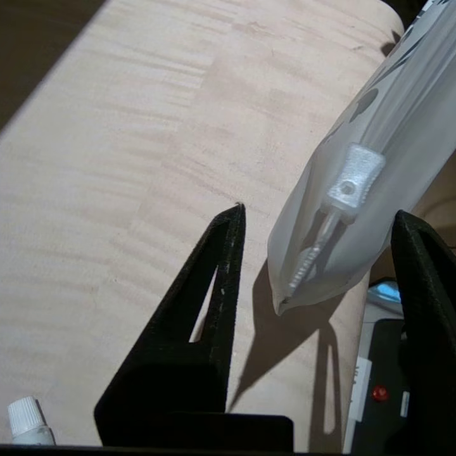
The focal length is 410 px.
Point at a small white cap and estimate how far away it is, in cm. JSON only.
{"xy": [27, 420], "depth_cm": 15.2}
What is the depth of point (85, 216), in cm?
19.8
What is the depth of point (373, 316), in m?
0.764
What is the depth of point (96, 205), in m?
0.202
